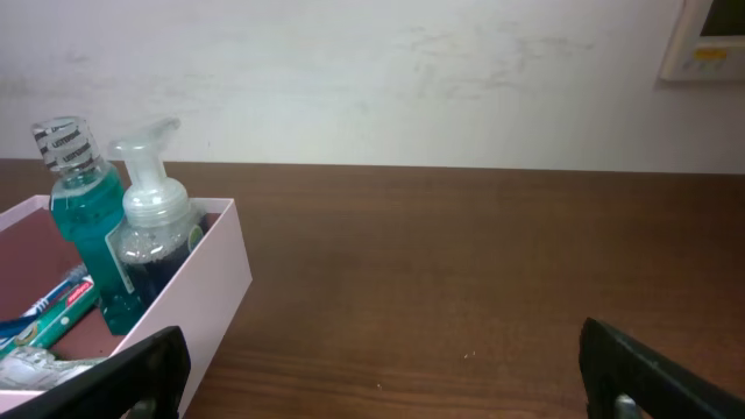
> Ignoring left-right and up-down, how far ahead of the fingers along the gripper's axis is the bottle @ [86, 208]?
165mm
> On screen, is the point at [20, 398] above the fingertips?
no
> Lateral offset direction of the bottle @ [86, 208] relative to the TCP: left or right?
left
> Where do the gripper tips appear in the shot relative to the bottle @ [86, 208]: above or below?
below
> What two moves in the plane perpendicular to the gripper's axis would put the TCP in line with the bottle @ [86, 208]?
199mm to the left and 38mm down
